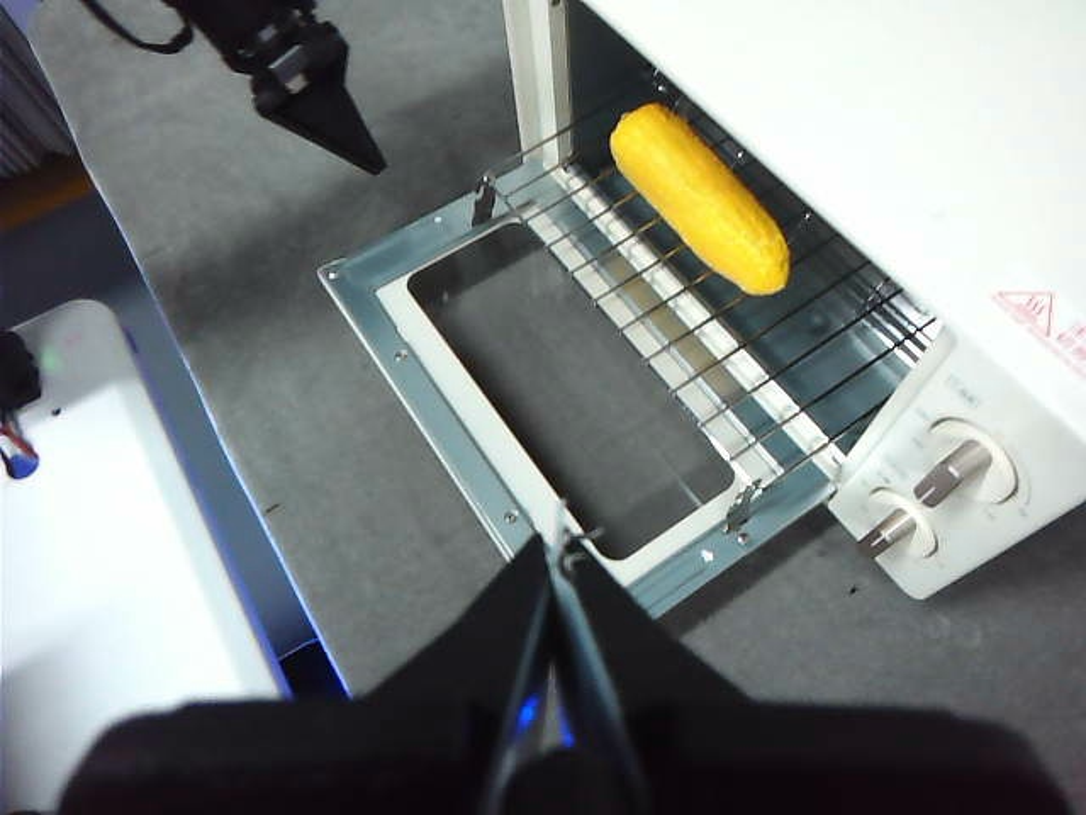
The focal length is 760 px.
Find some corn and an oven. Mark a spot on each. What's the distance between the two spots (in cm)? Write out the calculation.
Corn: pixel (662, 157), depth ≈ 41.2 cm
Oven: pixel (650, 411), depth ≈ 47.1 cm
Gap across the image ≈ 13.8 cm
Depth gap = 47.1 − 41.2 = 5.9 cm
Total distance = √(gap across the image² + depth gap²) = √(13.8² + 5.9²) = 15.0 cm
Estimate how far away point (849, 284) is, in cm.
48.1
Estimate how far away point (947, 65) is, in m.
0.307
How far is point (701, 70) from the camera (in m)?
0.313
